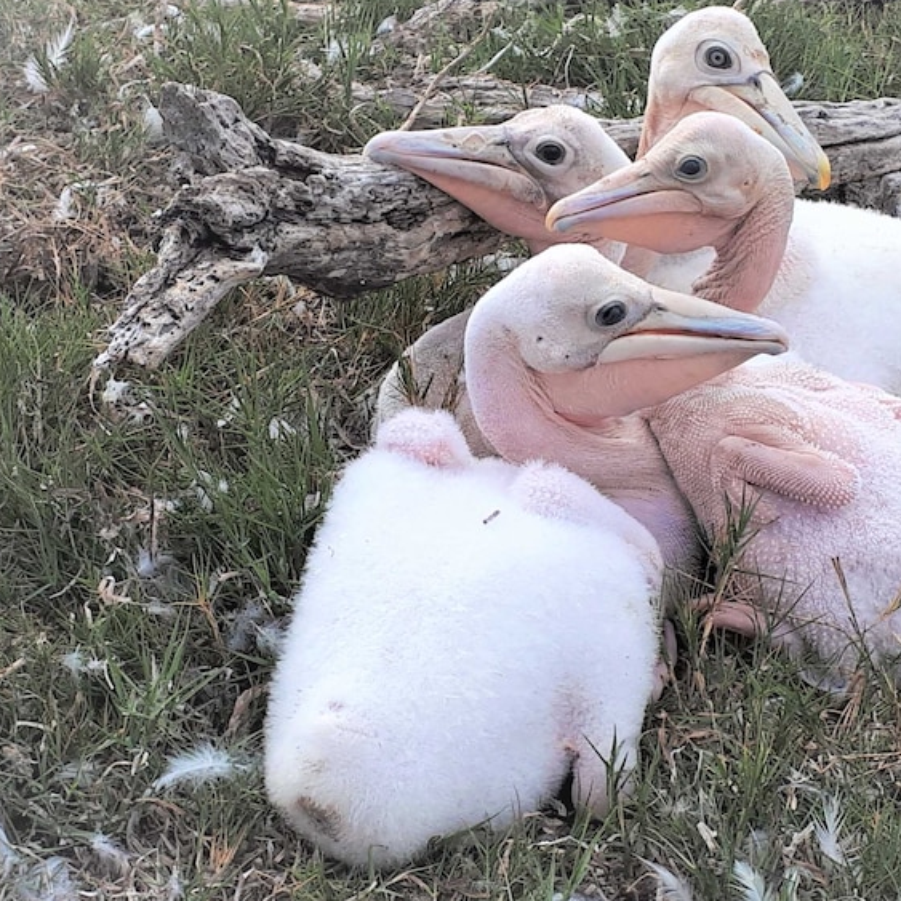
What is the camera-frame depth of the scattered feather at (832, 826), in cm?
285.9
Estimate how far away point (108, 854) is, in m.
2.83
